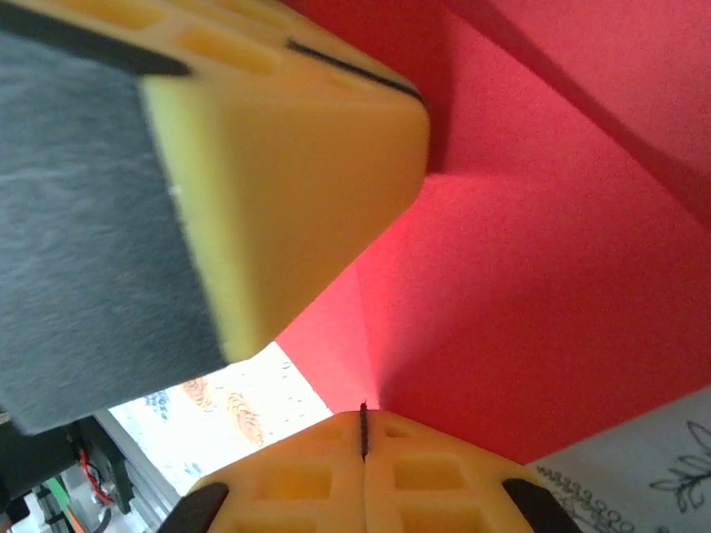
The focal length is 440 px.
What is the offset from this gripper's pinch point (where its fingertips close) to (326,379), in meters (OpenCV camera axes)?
(-0.010, -0.006, 0.021)

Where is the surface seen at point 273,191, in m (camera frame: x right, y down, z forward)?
(-0.009, -0.008, 0.044)

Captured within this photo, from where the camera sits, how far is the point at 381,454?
0.070 meters

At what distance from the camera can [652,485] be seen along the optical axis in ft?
0.214

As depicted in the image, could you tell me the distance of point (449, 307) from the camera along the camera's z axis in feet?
0.262

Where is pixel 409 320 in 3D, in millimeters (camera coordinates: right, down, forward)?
(10, 11, 88)

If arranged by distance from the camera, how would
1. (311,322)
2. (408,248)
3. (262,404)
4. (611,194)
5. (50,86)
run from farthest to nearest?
(262,404), (311,322), (408,248), (611,194), (50,86)

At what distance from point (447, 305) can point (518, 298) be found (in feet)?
0.046

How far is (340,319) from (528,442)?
47 mm

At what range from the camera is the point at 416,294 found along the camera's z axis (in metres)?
0.084

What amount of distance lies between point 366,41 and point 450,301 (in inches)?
1.86

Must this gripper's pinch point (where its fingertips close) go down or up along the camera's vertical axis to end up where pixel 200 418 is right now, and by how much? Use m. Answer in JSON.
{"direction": "down", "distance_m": 0.031}

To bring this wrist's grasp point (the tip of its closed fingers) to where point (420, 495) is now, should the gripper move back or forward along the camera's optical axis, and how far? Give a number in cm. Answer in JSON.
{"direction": "back", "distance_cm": 3.4}

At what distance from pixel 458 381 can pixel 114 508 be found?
468 millimetres

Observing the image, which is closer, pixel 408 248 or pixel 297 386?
pixel 408 248

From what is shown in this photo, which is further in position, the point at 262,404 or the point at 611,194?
the point at 262,404

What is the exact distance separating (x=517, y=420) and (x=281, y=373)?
0.239 feet

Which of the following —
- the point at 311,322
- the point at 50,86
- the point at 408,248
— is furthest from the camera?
the point at 311,322

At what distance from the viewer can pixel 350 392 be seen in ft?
0.358

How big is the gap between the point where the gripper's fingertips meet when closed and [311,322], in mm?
30

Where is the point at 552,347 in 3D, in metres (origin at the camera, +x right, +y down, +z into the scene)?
(0.031, 0.013, 0.069)

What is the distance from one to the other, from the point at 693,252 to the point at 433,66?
44 millimetres

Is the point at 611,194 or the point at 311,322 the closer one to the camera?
the point at 611,194

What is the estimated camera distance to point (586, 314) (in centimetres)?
6.4

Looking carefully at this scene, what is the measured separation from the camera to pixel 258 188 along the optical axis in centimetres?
4.3

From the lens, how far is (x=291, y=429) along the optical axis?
5.38 inches

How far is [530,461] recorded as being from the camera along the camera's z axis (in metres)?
0.079
